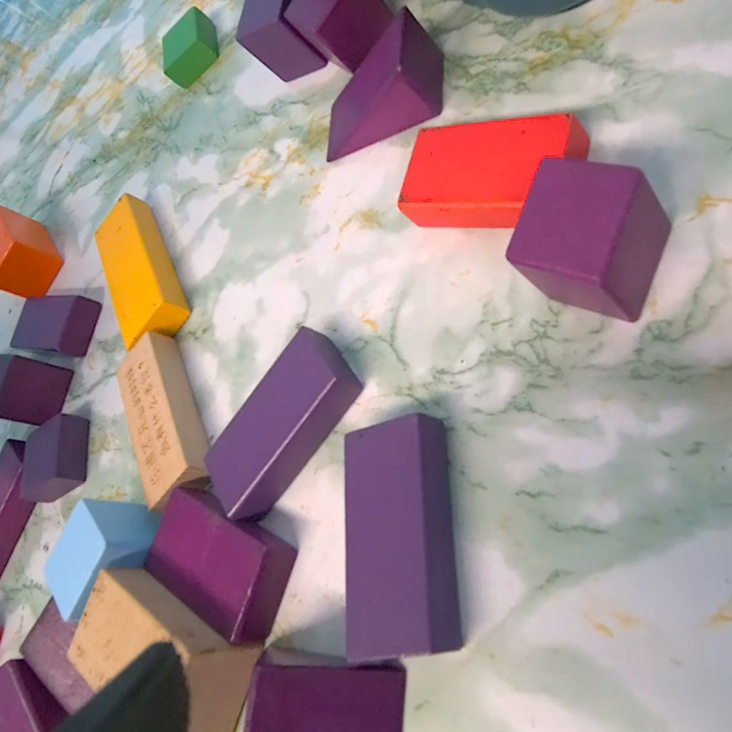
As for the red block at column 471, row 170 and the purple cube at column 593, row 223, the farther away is the red block.
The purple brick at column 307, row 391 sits 20.4 centimeters from the camera.
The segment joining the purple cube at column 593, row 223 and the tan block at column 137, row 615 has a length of 17.7 centimeters.
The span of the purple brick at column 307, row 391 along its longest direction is 6.3 centimeters.
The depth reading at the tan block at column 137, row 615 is 19.2 centimeters.
